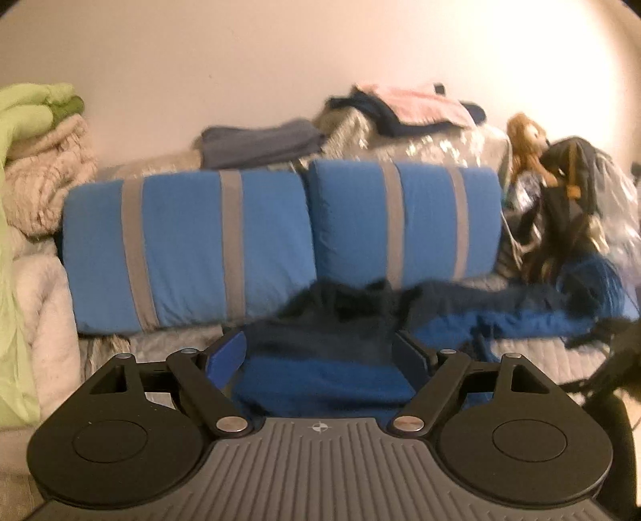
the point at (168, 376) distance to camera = 8.5 centimetres
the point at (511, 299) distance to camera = 65.8 centimetres
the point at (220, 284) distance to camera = 57.8 centimetres
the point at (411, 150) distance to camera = 74.0 centimetres
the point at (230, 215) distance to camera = 56.2 centimetres
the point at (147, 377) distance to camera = 8.1 centimetres
